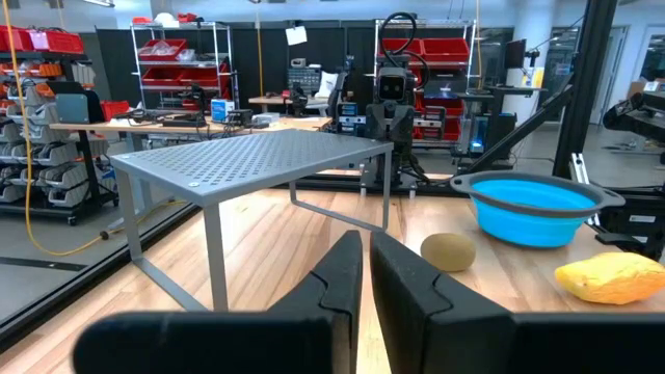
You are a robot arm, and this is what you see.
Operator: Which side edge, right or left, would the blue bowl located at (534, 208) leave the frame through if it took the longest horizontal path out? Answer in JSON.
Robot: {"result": "left"}
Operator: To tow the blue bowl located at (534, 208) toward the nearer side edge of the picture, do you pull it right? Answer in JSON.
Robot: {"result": "yes"}
